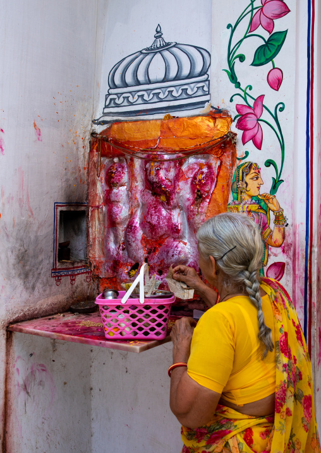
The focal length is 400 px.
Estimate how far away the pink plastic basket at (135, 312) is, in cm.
162.5
